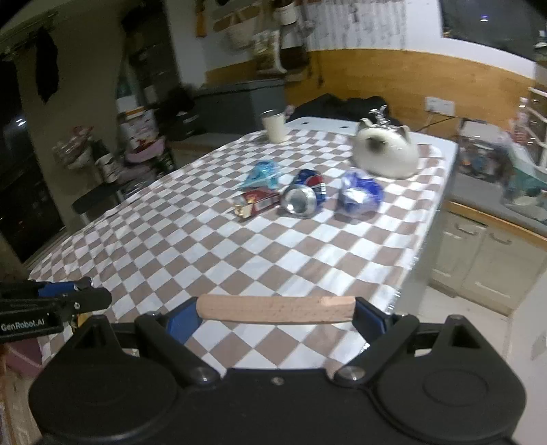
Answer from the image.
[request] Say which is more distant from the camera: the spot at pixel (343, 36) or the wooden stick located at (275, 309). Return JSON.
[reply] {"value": "spot at pixel (343, 36)"}
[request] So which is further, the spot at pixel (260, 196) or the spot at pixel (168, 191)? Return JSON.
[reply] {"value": "spot at pixel (168, 191)"}
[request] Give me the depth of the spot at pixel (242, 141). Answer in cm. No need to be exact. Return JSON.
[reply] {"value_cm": 88}
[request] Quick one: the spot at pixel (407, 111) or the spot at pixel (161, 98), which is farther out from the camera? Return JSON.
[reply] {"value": "spot at pixel (161, 98)"}
